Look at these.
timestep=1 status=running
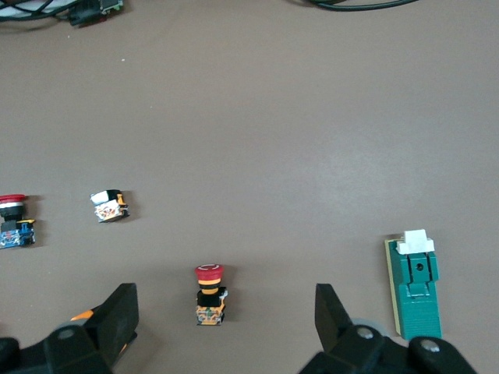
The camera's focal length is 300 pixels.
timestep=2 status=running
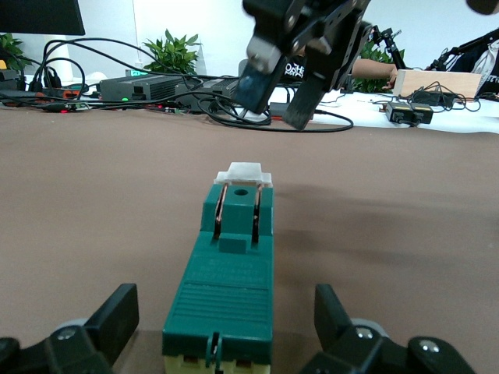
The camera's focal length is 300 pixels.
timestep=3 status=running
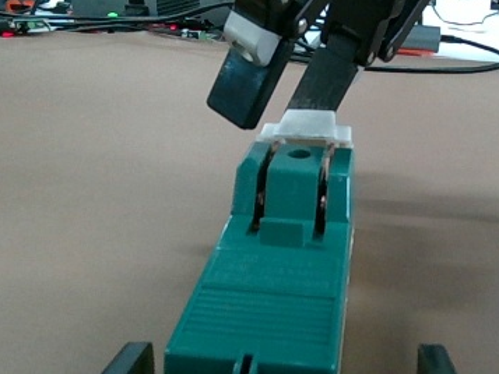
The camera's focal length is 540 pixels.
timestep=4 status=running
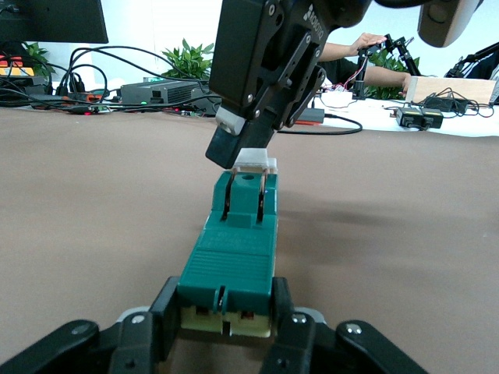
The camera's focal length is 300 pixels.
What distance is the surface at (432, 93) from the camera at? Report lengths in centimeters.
111.0

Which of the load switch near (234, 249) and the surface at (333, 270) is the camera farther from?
surface at (333, 270)

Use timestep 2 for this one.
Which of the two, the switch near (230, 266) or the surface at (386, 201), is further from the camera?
surface at (386, 201)

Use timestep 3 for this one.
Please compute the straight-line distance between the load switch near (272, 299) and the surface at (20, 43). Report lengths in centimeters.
57.4

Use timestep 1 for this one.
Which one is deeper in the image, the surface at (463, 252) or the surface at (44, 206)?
surface at (44, 206)

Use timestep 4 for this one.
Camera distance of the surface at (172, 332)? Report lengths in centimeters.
14.0

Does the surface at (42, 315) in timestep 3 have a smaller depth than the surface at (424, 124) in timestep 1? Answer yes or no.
yes

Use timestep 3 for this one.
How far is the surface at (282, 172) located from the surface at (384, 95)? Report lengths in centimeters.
28.7

